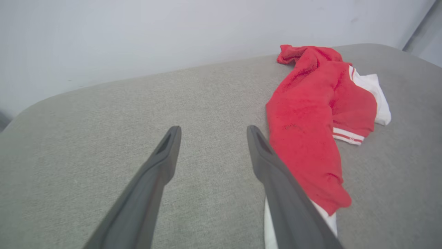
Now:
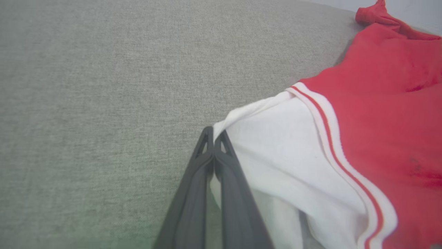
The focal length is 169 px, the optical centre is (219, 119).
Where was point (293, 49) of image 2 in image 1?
[253, 96]
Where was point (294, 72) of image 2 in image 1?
[255, 111]
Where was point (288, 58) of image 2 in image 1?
[250, 103]
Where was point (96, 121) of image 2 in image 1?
hidden
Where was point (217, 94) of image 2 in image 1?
[210, 136]
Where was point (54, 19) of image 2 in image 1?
[107, 116]
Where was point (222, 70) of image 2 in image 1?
[211, 122]
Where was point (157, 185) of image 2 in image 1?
[187, 191]
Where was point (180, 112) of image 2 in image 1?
[192, 151]
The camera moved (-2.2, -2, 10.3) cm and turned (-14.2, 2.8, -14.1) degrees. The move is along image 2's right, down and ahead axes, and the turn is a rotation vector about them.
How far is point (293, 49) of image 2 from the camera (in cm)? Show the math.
In image 1: (253, 96)
Lens distortion: small
With the camera's turn undone = (253, 96) rotated by (14.2, -2.8, 14.1) degrees = (256, 61)
Shift in x = 256 - 293 = -37 px
Pixels from centre = 256 - 219 = 37 px
Depth = (focal length * move right - pixels from centre * move ahead) / shift = (169 * (-2.2) - 37 * 10.3) / (-37) = (-371.8 - 381.1) / (-37) = -752.9 / (-37) = 20.3 cm
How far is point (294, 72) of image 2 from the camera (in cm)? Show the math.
In image 1: (255, 111)
Lens distortion: small
With the camera's turn undone = (255, 111) rotated by (14.2, -2.8, 14.1) degrees = (254, 77)
Shift in x = 254 - 294 = -40 px
Pixels from centre = 254 - 219 = 35 px
Depth = (focal length * move right - pixels from centre * move ahead) / shift = (169 * (-2.2) - 35 * 10.3) / (-40) = (-371.8 - 360.5) / (-40) = -732.3 / (-40) = 18.3 cm
